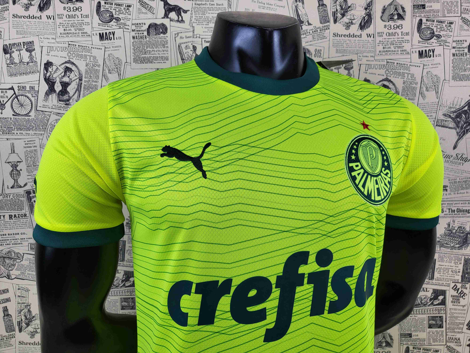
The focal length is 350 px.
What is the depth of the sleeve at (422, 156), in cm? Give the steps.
Endpoints: (414, 104), (397, 228)
True span ~ 19.9 cm
Span in the image = sqrt((414 - 397)**2 + (228 - 104)**2) = 125 px
Distance from the camera = focal length * true span / span in the image = 350 * 19.9 / 125 = 55.7 cm
